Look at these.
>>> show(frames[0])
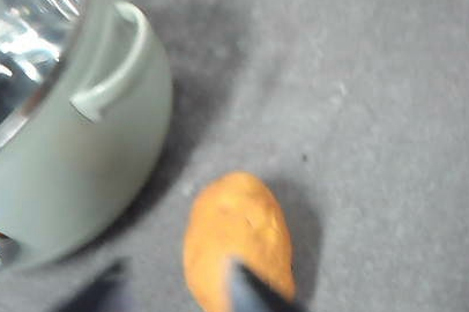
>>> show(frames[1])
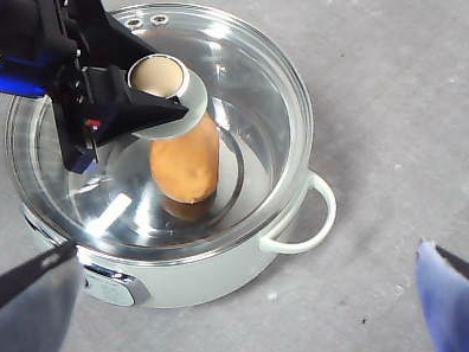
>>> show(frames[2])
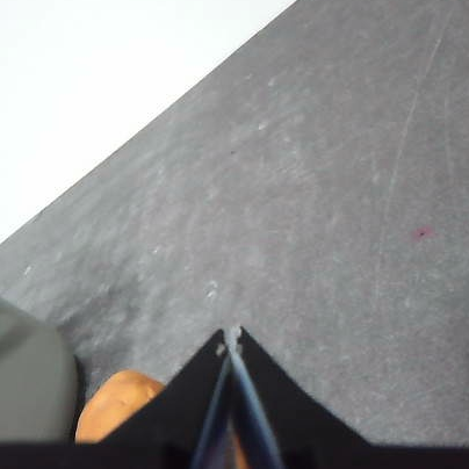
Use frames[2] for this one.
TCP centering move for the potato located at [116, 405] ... 57 millimetres to the left and 100 millimetres down.
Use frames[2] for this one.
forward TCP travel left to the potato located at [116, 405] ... 100 millimetres.
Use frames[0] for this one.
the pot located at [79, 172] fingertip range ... 202 millimetres.
